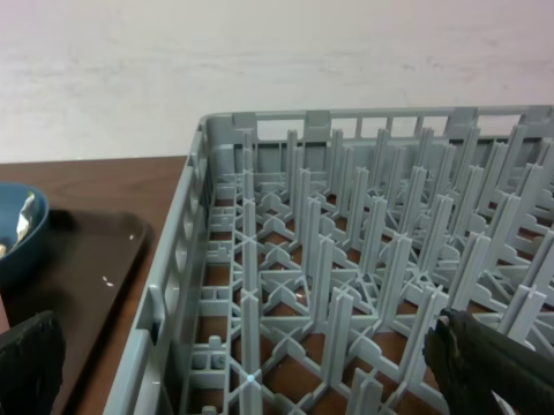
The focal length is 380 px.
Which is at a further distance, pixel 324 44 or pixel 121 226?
pixel 324 44

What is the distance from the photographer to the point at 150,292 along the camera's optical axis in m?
0.205

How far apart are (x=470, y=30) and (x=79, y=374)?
25.25 inches

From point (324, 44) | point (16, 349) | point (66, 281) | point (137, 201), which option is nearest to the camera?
point (16, 349)

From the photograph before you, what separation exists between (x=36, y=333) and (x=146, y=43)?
20.67 inches

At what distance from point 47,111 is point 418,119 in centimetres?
53.9

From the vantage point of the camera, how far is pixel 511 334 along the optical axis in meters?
0.237

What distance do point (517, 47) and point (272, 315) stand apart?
55.5 centimetres

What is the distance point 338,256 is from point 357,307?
5.7cm

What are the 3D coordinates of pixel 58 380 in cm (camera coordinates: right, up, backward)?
(-5.5, -4.4, -8.9)

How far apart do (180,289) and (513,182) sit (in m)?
0.455

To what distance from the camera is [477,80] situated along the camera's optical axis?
1.973 feet

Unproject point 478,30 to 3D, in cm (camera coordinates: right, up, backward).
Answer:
(28.8, 25.6, -56.4)

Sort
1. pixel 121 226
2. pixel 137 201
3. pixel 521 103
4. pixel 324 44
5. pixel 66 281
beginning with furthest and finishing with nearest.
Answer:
pixel 521 103 → pixel 324 44 → pixel 137 201 → pixel 121 226 → pixel 66 281

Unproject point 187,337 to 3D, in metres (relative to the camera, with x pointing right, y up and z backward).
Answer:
(-0.063, -0.091, -0.258)

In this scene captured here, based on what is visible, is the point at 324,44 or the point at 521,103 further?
the point at 521,103

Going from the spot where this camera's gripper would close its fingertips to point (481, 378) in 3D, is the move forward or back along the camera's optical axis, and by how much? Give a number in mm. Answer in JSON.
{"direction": "back", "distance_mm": 19}

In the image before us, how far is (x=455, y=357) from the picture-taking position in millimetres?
83

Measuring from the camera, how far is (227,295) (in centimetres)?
32.4

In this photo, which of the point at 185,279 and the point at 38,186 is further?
the point at 38,186

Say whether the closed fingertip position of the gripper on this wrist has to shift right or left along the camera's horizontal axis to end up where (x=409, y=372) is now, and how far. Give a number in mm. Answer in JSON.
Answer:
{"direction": "right", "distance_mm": 94}

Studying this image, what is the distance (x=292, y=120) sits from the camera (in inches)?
19.40

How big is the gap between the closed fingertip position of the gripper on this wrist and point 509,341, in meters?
0.058

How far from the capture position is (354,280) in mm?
331

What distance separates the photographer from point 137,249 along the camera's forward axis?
0.385 m

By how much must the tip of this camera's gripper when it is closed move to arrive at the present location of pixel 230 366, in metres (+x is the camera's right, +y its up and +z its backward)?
(-0.024, -0.076, -0.165)

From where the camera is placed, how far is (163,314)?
21.1 cm
